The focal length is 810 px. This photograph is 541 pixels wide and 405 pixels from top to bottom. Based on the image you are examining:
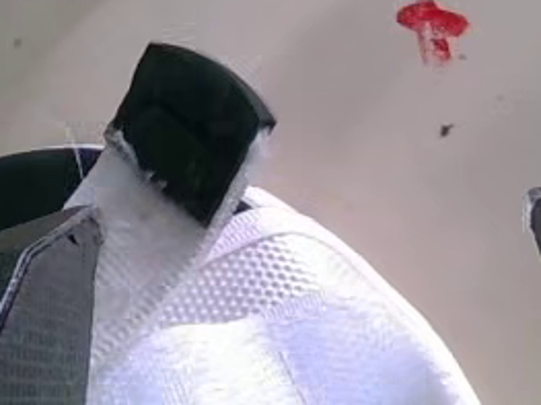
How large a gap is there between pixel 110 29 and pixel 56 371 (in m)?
0.118

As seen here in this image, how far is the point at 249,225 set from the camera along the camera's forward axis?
0.137 metres

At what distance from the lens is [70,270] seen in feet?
0.301

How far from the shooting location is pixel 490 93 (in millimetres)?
152

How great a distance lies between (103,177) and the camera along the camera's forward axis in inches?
5.09

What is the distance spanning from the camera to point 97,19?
0.614ft

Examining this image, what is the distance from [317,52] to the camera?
0.166m

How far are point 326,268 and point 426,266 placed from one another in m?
0.020

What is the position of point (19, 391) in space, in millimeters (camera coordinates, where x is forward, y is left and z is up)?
(73, 23, -17)

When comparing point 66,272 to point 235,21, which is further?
point 235,21

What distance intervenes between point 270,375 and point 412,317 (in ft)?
0.090

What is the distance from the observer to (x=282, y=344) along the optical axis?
0.125 meters

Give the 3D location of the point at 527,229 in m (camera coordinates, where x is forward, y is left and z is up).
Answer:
(0.141, -0.045, -0.004)

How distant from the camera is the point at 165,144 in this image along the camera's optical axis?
126 millimetres

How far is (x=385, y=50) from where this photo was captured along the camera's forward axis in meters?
0.161

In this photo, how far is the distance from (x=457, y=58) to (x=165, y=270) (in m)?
0.072

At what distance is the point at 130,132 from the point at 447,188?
0.059m

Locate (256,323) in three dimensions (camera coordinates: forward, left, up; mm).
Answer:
(128, 2, -19)

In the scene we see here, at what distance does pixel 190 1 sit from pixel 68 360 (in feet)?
0.366
